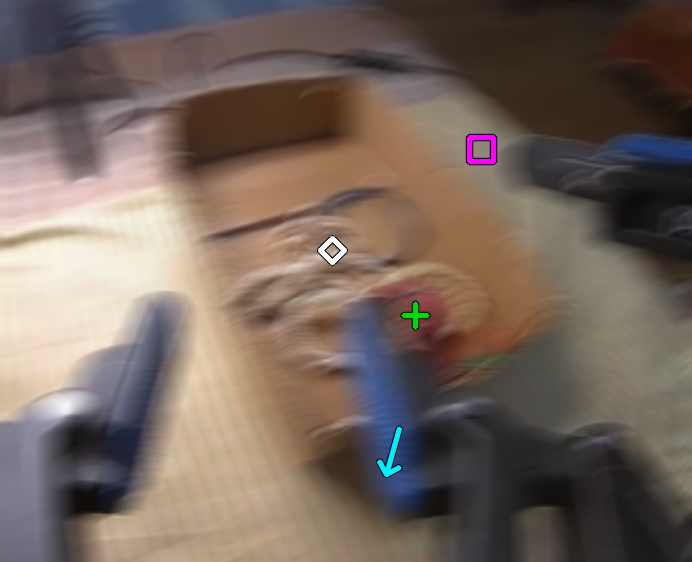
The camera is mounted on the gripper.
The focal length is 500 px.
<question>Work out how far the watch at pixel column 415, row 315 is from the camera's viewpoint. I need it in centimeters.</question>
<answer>26.5 cm.</answer>
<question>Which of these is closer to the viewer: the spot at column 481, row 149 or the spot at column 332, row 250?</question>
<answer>The spot at column 332, row 250.</answer>
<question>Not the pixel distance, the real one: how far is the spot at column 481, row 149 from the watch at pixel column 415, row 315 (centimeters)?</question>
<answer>26.0 cm.</answer>
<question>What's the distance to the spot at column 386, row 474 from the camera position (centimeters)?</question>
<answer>8.1 cm.</answer>
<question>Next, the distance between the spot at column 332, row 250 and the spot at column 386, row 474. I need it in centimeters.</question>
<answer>27.6 cm.</answer>
